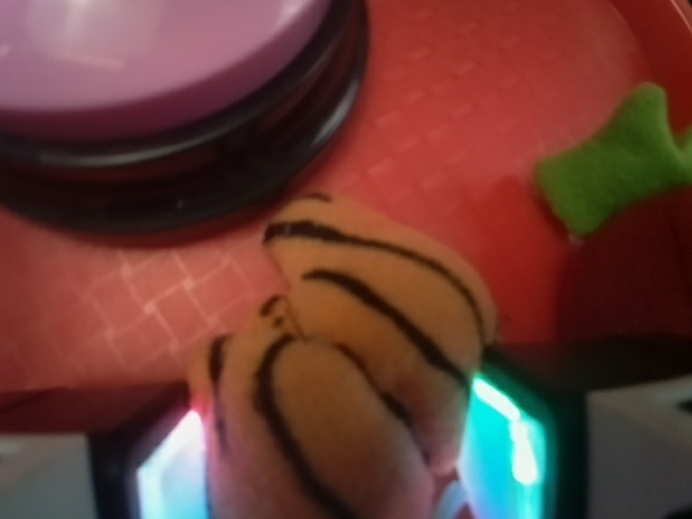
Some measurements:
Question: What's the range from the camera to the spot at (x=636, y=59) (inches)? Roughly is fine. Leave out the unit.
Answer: 4

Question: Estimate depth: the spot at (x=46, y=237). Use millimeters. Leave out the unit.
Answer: 68

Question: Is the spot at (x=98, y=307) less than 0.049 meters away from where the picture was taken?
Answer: No

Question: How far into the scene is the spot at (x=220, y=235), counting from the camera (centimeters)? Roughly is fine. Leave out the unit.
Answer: 7

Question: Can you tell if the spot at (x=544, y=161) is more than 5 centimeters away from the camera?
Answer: Yes

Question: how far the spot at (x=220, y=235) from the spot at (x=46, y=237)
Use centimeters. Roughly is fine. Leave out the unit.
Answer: 3

